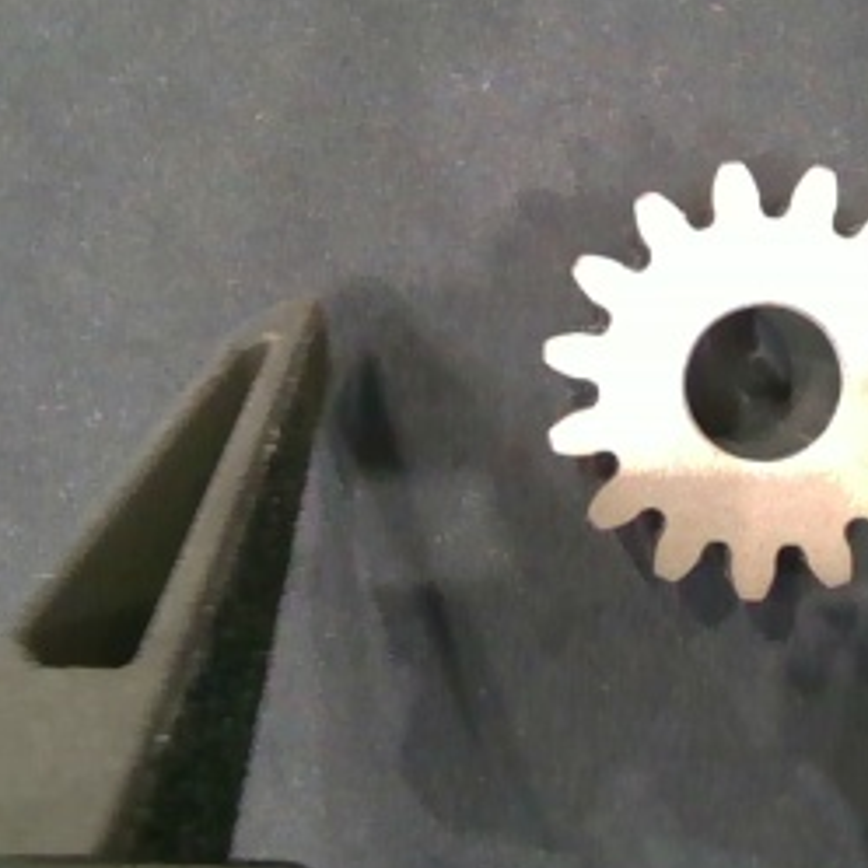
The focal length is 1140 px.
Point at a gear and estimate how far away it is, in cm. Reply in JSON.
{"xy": [771, 491], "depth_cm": 10.9}
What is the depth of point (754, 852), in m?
0.140
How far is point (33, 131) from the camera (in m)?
0.132
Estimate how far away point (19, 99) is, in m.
0.132
